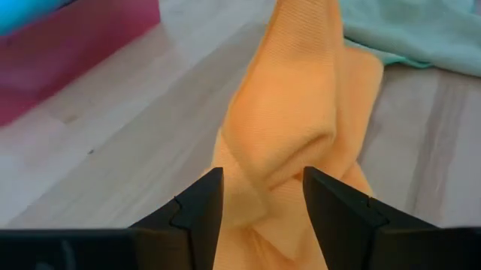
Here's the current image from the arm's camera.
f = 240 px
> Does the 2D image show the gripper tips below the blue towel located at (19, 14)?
Yes.
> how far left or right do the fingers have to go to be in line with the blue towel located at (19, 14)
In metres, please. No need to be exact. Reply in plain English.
Measured sideways from the fingers, the position of the blue towel located at (19, 14) is 0.20 metres to the left.
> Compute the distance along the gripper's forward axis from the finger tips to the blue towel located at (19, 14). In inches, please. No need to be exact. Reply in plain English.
Ignoring sideways offset, the blue towel located at (19, 14) is ahead of the fingertips along the approach axis by 5 inches.
